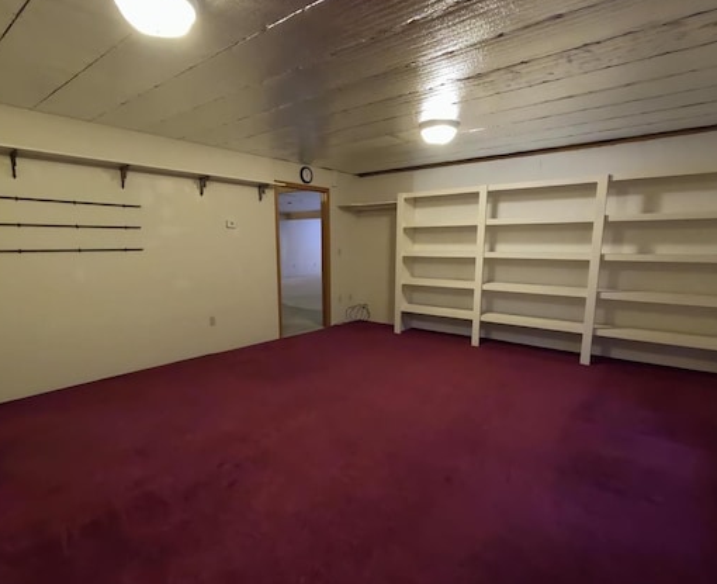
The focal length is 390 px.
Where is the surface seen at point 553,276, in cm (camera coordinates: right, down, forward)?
(226, -17, 434)

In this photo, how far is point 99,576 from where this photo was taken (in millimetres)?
1497

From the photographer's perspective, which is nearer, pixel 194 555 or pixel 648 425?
pixel 194 555

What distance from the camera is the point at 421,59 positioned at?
7.08ft

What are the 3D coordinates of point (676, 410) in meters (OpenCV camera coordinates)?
(2.42, 0.90, 2.73)

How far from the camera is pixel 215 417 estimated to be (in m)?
2.82

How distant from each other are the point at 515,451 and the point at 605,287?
2543 millimetres

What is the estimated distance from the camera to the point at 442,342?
4817 millimetres

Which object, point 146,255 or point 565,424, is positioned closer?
point 565,424

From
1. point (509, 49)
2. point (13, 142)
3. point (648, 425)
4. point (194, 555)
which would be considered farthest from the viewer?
point (13, 142)

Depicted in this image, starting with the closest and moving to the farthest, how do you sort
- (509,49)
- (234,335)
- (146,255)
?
(509,49)
(146,255)
(234,335)

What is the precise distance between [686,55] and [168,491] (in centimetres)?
355

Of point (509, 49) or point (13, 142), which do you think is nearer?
point (509, 49)

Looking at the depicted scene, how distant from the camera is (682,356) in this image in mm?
3602

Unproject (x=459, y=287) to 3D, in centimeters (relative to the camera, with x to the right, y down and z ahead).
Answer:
(129, -4, 484)

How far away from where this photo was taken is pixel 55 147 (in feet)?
11.0

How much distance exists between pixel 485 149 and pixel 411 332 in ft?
8.16

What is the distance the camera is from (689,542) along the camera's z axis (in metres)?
1.51

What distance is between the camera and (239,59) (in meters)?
2.20

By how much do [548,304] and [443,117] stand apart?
2492mm

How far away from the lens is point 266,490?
1972 mm

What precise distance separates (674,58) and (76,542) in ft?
12.3

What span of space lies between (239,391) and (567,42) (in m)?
3.22
